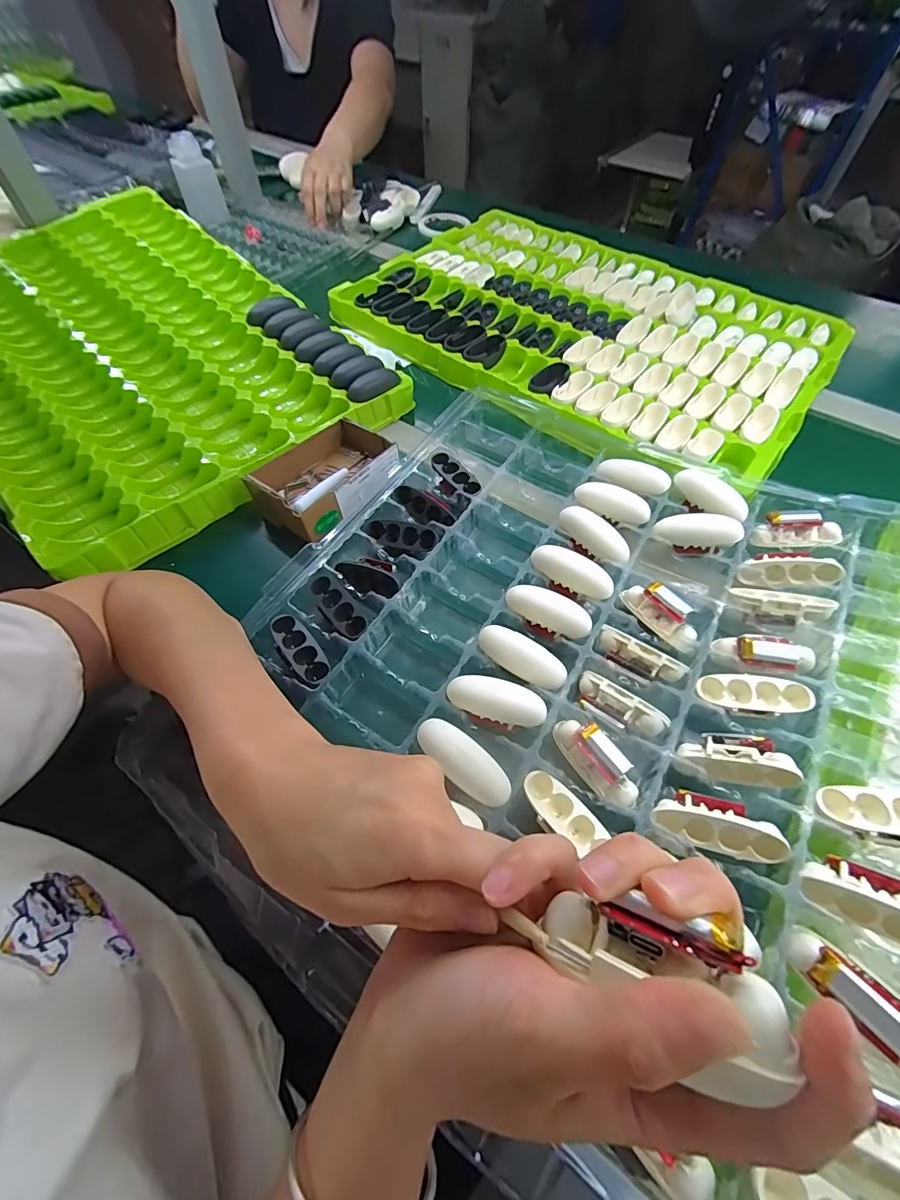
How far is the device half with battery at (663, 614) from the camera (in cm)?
33.9
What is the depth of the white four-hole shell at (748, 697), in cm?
29.3
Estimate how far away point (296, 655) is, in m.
0.316
